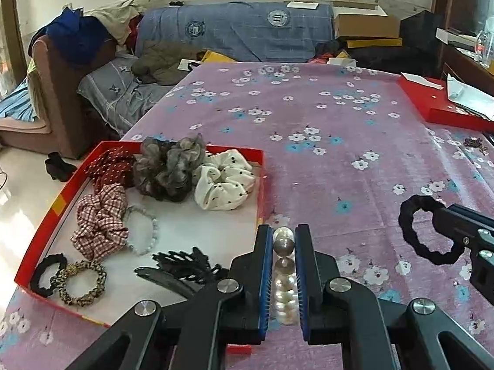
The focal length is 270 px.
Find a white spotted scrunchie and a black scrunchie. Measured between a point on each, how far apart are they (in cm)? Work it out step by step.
White spotted scrunchie: pixel (226, 177), depth ≈ 32.9 cm
Black scrunchie: pixel (416, 203), depth ≈ 17.4 cm
Difference across the image ≈ 16.6 cm
Depth difference = 32.9 - 17.4 = 15.5 cm
Distance = sqrt(difference across the image^2 + depth difference^2) = sqrt(16.6^2 + 15.5^2) = 22.7 cm
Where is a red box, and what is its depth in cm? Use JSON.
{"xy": [433, 104], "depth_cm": 53.4}
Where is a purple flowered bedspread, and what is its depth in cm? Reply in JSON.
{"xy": [348, 148], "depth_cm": 43.7}
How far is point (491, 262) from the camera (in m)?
0.095
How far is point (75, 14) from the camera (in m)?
1.111
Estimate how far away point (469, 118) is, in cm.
51.3
